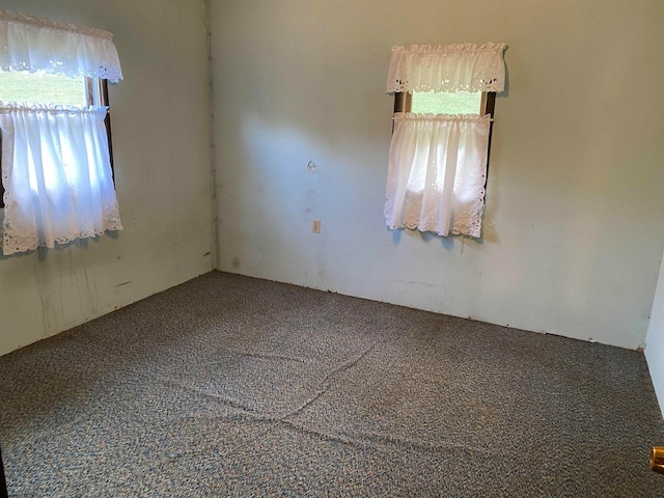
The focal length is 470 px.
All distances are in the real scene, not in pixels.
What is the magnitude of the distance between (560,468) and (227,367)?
1.73 metres

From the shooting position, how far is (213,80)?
158 inches

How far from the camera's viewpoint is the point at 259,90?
385 cm

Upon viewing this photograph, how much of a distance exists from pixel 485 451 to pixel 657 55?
2.40 meters

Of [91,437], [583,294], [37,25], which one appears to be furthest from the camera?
[583,294]

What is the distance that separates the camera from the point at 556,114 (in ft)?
9.79

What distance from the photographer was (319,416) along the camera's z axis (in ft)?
7.45

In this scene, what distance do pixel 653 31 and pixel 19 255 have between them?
153 inches

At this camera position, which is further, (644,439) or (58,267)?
(58,267)

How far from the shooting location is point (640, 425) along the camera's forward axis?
7.48 ft

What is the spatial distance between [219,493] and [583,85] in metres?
2.95

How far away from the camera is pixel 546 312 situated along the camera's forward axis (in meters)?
3.27

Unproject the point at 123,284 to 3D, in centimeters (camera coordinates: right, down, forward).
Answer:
(-155, 27, 353)

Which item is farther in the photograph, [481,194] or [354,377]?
[481,194]

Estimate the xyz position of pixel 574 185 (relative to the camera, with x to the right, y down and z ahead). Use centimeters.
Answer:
(155, -41, 303)

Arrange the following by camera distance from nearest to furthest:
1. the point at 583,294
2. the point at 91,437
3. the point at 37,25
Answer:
the point at 91,437 → the point at 37,25 → the point at 583,294

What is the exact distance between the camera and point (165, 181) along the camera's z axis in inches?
147

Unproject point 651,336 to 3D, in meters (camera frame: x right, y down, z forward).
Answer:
(1.96, 0.54, 2.91)

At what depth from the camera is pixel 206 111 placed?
4.05 m

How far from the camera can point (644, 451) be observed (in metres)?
2.09

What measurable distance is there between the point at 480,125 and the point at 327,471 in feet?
7.61

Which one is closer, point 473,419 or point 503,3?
point 473,419

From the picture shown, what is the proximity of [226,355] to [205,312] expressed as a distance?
0.71m
